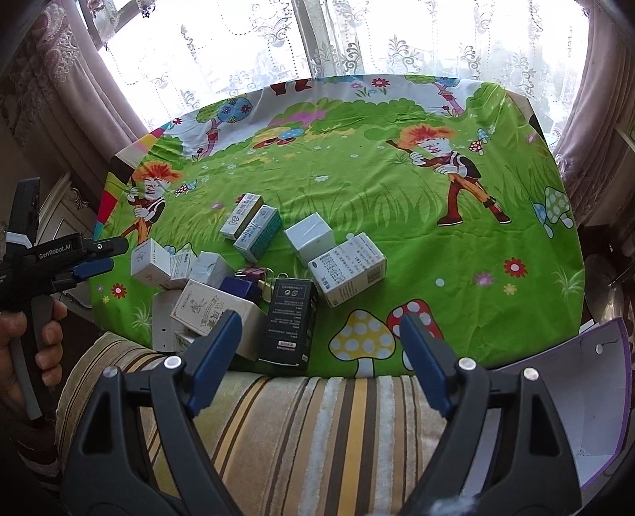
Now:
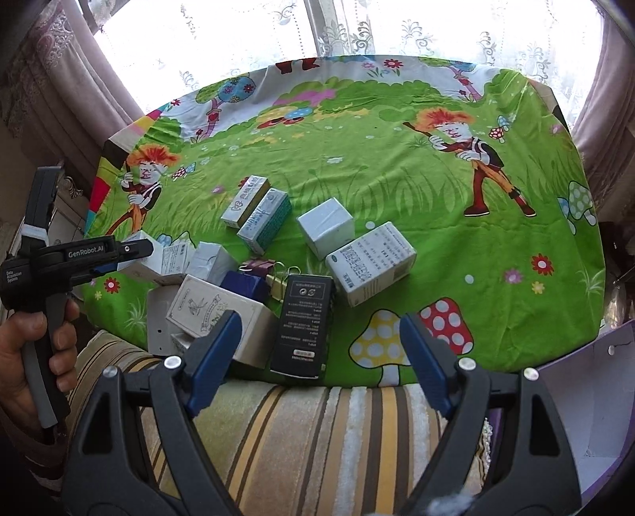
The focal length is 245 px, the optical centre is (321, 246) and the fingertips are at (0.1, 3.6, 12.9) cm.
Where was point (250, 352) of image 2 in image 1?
[243, 345]
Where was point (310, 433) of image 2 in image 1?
[288, 411]
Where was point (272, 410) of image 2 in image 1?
[258, 393]
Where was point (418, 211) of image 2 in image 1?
[394, 223]
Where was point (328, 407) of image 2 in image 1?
[305, 391]
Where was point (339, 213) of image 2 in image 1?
[320, 226]
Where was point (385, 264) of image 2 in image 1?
[357, 268]
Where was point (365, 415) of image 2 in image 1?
[337, 398]
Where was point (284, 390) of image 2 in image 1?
[270, 379]
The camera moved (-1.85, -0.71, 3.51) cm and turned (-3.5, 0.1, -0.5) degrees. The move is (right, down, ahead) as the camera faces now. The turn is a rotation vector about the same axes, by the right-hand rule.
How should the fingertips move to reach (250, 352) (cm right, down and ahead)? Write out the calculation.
Match in image 1: (243, 345)
Lens distortion: large, but it has little effect on this depth
Without the rotation = (243, 345) rotated by (3.5, -0.1, 0.5) degrees = (243, 327)
Shift in y = 327 - 352 = -25 px
Pixels from centre = 327 - 246 = 81 px
Depth = (focal length * move down - pixels from centre * move ahead) / shift = (245 * (-0.71) - 81 * 3.51) / (-25) = (-173.95 - 284.31) / (-25) = -458.26 / (-25) = 18.3 cm
Right of the camera ≈ -5.9 cm
Down from the camera ≈ 8.8 cm
Offset = (right, down, depth) - fingertips = (-5.9, 8.8, 18.3) - (0.1, 3.6, 12.9) = (-6.0, 5.2, 5.4) cm
Would closing now pinch that exact spot? no
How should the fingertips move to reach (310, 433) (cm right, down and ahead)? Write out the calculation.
Match in image 1: (288, 411)
Lens distortion: too large to triangulate
Depth ≈ 12.4 cm
Right of the camera ≈ -0.7 cm
Down from the camera ≈ 12.1 cm
Offset = (right, down, depth) - fingertips = (-0.7, 12.1, 12.4) - (0.1, 3.6, 12.9) = (-0.8, 8.5, -0.5) cm
Would closing now pinch that exact spot? no
